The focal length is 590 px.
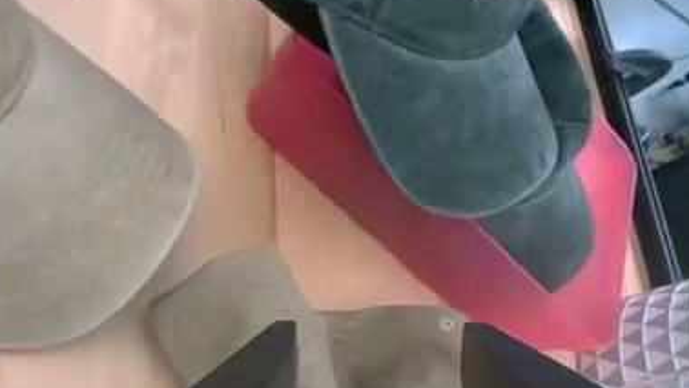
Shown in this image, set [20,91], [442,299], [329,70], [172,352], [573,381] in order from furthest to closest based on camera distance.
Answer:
[442,299], [329,70], [172,352], [20,91], [573,381]

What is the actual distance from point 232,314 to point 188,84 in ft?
0.470

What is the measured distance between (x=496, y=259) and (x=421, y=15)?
14.0 centimetres

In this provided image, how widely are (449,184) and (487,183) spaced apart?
0.89 inches

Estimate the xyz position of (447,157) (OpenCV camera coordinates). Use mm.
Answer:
(48, -16, 280)

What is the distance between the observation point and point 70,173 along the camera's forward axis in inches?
8.25

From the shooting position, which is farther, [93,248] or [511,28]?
[511,28]

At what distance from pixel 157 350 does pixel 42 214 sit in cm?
8.1

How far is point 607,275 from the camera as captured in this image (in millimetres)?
378

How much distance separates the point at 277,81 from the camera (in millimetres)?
303

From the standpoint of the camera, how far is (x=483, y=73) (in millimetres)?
284

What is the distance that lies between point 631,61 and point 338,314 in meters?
0.477

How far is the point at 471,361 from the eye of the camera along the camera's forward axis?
0.328 feet

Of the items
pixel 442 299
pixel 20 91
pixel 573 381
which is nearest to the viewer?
pixel 573 381

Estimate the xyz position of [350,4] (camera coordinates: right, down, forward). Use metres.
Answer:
(0.002, -0.074, 0.242)

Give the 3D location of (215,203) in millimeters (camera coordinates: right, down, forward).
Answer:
(-65, 5, 298)

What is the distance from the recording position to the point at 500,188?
11.83 inches

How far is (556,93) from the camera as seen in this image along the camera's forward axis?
1.182 feet

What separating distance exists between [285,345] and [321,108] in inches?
8.32

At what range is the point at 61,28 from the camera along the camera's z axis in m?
0.286

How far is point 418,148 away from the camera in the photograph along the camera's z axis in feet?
0.895

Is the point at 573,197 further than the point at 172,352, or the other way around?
the point at 573,197

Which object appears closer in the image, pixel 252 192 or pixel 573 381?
pixel 573 381
